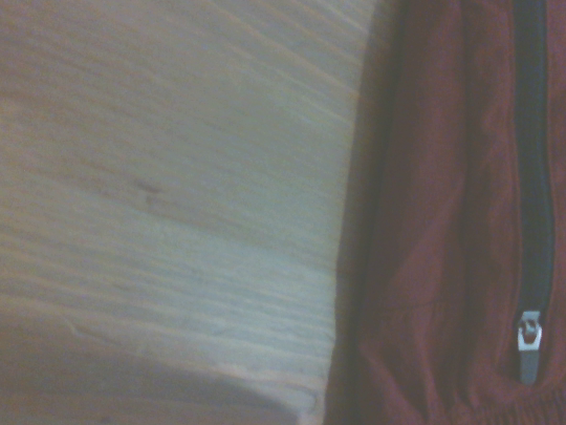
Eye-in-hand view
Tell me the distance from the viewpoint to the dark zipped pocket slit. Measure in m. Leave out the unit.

0.185

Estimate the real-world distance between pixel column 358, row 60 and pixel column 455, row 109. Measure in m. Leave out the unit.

0.031

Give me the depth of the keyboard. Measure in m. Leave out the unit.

Not found

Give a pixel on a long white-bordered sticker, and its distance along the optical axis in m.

Not in frame

